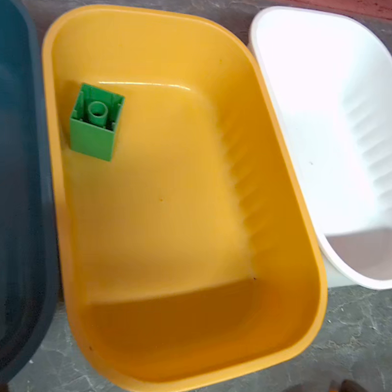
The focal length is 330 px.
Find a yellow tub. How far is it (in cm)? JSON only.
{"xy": [164, 227], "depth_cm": 26.2}
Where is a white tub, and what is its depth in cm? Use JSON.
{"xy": [366, 150], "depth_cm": 35.2}
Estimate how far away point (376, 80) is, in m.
0.339
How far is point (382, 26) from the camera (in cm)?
47.1
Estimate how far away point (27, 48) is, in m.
0.214
